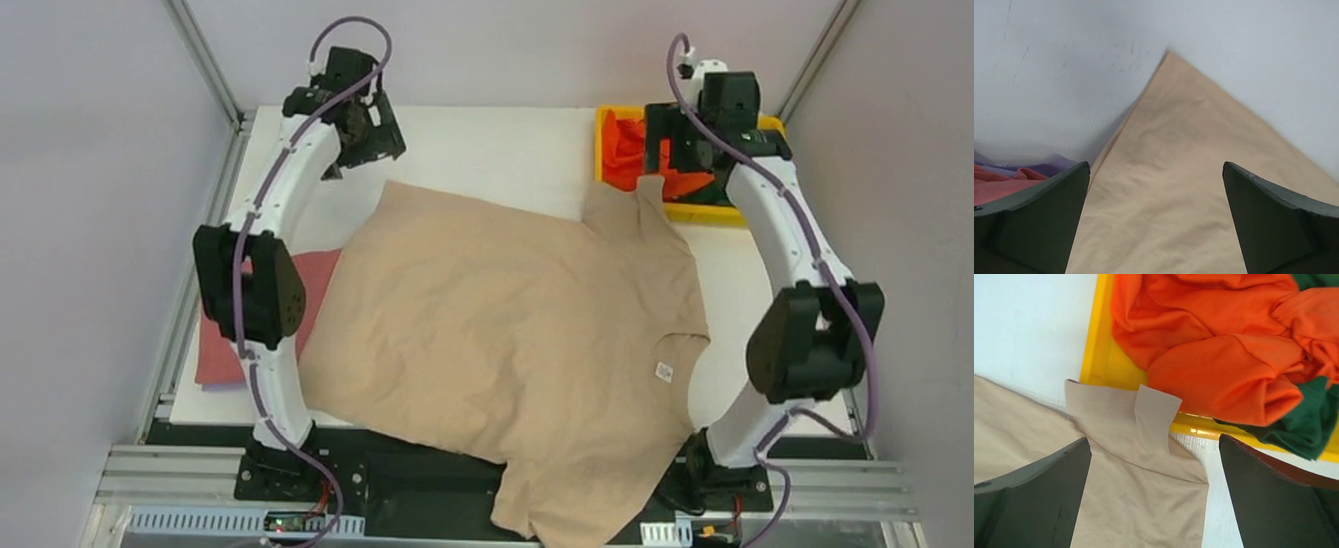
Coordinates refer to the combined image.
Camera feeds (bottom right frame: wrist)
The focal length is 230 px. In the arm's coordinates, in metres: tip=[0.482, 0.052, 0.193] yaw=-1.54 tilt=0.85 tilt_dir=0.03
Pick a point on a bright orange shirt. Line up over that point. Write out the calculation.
Bright orange shirt: at (1219, 342)
Spot straight below the gripper: (1155, 425)
Error right in the picture ≈ 0.072 m
Error up in the picture ≈ 0.092 m
Picture right, in the arm's axes = (cos(yaw), sin(yaw)) = (cos(-1.54), sin(-1.54)) = (0.031, -1.000)
Picture up, in the arm's axes = (-sin(yaw), cos(yaw)) = (1.000, 0.031)
Move = error right × picture right + error up × picture up = 0.072 × (0.031, -1.000) + 0.092 × (1.000, 0.031) = (0.094, -0.069) m
Target = tip + move = (0.482, 0.052) + (0.094, -0.069) = (0.576, -0.017) m
Distance to move = √(0.094² + (-0.069)²) = 0.117 m
Lined up before the move (within 0.02 m)? 0.117 ≥ 0.02, so no
